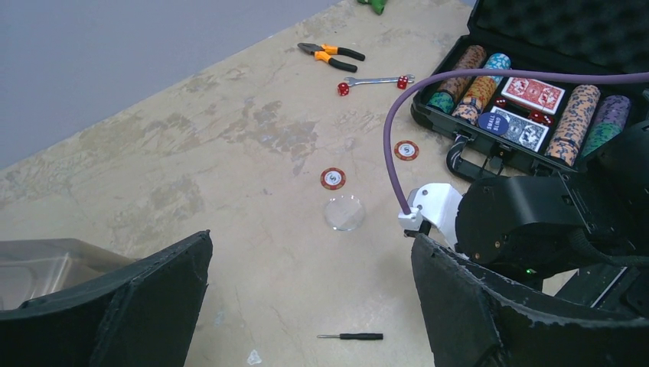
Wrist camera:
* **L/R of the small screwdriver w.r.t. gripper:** right
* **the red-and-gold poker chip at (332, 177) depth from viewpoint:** 52 cm
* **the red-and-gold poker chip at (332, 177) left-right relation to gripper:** right
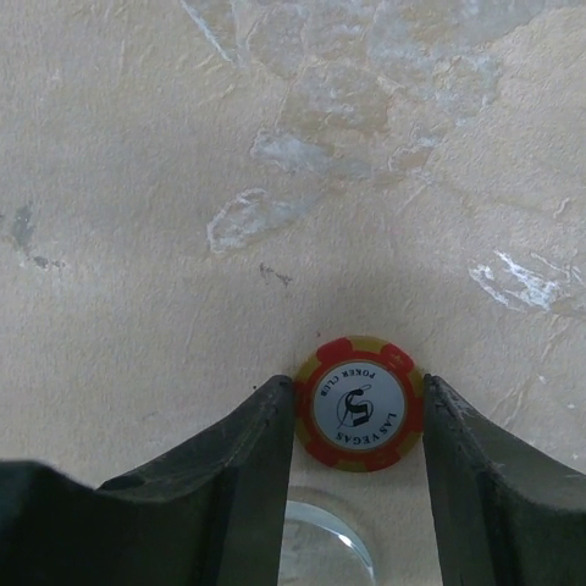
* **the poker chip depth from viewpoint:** 15 cm
